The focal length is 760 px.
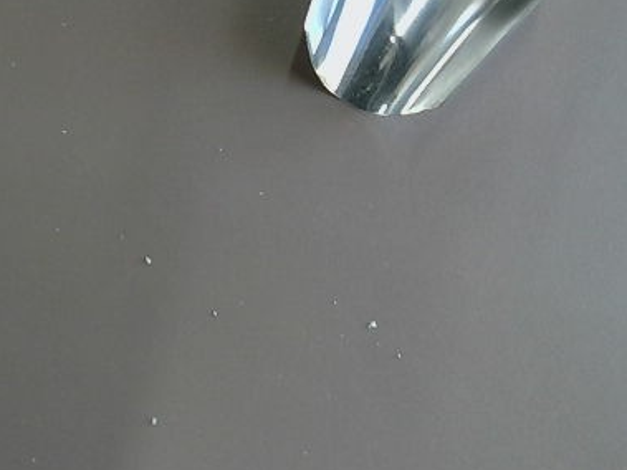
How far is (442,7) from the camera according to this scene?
1.088 feet

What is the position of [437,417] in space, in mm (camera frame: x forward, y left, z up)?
(346, -54, -80)

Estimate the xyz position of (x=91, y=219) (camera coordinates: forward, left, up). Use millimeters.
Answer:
(328, 97, 7)

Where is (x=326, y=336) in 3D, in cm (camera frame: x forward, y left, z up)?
(34.1, -0.5, -4.5)

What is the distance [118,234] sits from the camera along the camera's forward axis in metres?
0.329

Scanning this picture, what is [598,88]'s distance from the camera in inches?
14.17

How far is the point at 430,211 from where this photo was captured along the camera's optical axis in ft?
1.143

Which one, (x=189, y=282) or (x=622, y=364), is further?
(x=622, y=364)

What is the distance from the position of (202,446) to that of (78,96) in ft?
0.532

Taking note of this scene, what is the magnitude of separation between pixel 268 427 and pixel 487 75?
0.185 m

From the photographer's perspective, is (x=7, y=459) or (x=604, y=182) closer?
(x=7, y=459)

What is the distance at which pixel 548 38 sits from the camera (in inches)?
14.08

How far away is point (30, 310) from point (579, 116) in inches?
10.23

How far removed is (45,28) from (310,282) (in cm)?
16.3

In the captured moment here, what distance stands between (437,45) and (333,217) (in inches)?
3.41

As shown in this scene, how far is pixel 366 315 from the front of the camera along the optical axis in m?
0.343

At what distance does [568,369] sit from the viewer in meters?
0.355

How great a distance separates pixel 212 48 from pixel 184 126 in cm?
3.8

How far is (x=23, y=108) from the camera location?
12.80 inches

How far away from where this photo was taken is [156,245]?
0.331 metres
